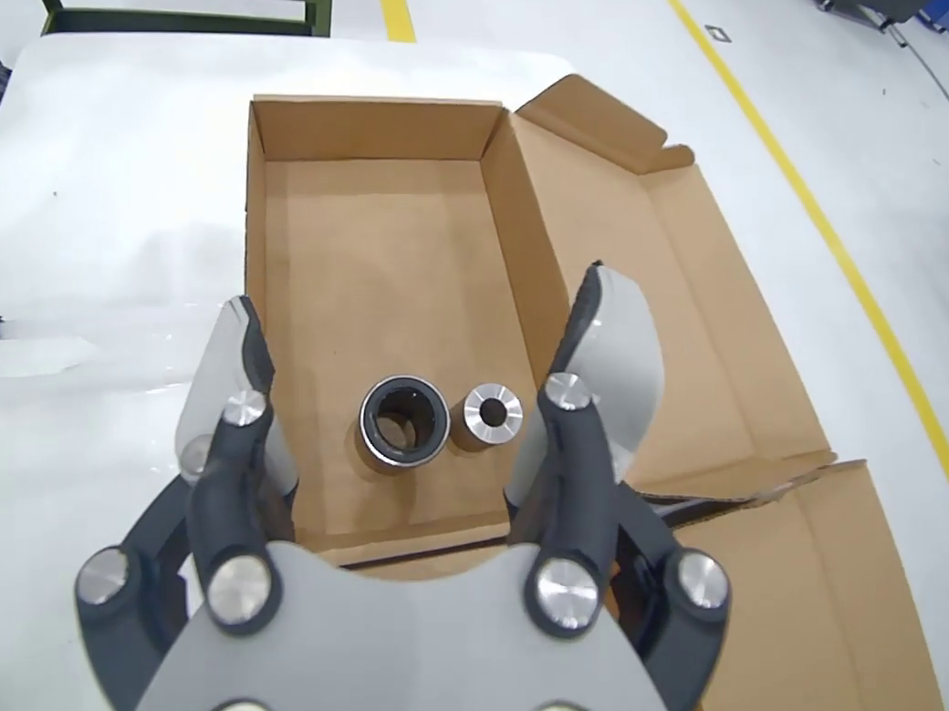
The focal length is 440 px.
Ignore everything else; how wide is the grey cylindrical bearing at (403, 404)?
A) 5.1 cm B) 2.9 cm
A) 5.1 cm

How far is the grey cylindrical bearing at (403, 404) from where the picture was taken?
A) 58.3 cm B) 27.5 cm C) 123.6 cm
B) 27.5 cm

